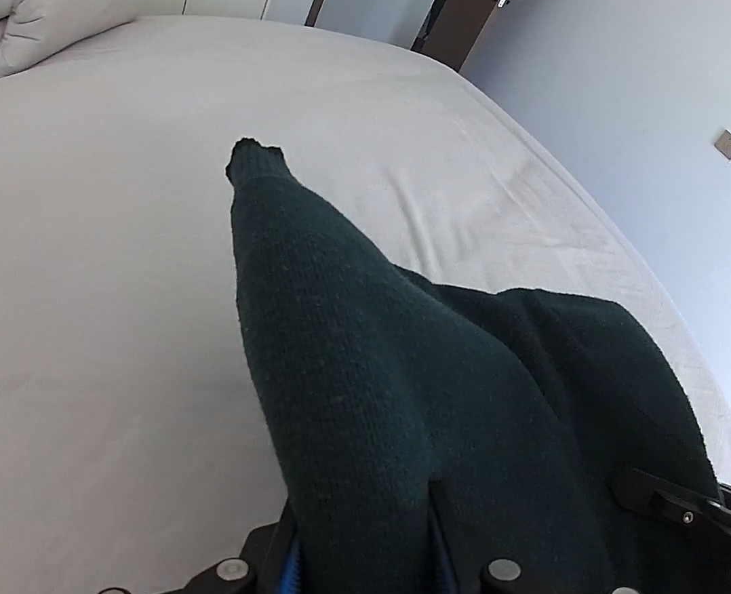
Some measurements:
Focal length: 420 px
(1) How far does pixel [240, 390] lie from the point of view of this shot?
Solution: 24.7cm.
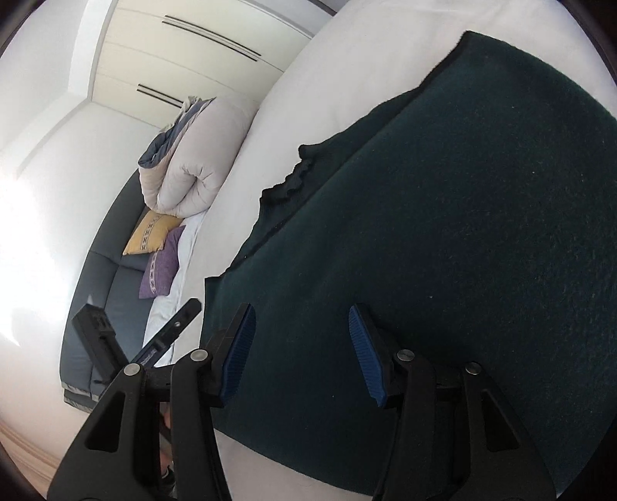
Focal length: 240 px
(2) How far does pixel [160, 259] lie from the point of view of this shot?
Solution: 105.6cm.
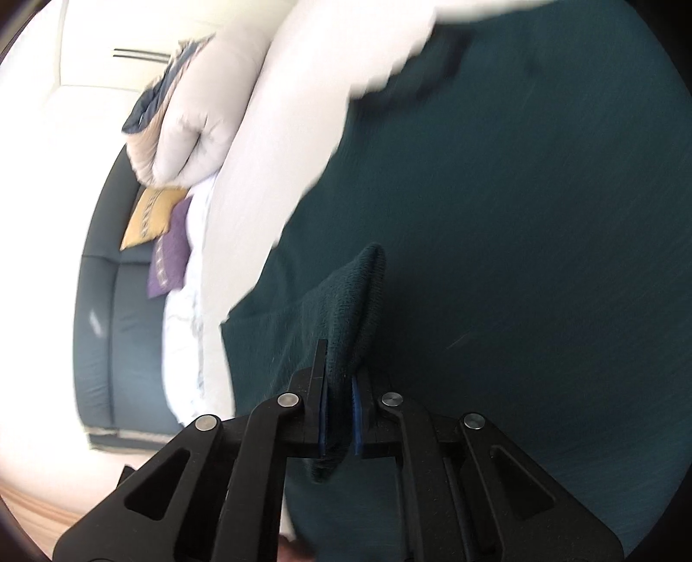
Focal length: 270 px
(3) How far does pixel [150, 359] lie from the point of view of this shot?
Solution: 119.2cm.
